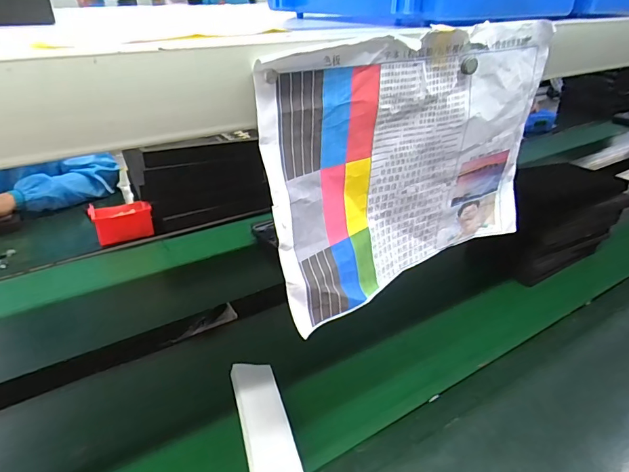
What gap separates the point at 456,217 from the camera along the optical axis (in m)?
0.434

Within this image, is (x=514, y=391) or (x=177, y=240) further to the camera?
(x=177, y=240)

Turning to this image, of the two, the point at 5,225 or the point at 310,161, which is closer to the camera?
the point at 310,161

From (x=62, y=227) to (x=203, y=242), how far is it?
0.437 metres

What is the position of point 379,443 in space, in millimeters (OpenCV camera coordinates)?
(78, 251, 523)

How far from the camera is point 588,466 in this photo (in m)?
0.510

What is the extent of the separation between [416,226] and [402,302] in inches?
25.10

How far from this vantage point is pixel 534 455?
519 mm

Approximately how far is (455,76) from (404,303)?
74.1cm

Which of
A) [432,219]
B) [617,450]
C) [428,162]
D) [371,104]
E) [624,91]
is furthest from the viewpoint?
[624,91]

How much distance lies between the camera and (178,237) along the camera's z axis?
99.9 cm

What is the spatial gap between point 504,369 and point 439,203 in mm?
383

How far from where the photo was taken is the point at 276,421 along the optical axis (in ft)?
1.694

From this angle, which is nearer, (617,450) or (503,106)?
(503,106)

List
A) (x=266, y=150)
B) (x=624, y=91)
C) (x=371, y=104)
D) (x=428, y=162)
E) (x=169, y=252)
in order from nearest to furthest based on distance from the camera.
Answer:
1. (x=266, y=150)
2. (x=371, y=104)
3. (x=428, y=162)
4. (x=169, y=252)
5. (x=624, y=91)

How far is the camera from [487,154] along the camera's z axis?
16.02 inches

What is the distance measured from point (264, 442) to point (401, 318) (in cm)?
58.4

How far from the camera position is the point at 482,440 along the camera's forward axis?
21.03 inches

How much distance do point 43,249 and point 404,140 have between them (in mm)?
1071

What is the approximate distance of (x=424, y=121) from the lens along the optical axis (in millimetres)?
340

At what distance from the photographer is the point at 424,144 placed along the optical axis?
0.352 meters

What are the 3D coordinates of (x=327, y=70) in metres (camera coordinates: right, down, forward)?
(0.008, -0.106, 0.276)

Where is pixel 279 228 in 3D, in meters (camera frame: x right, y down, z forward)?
(-0.024, -0.005, 0.295)
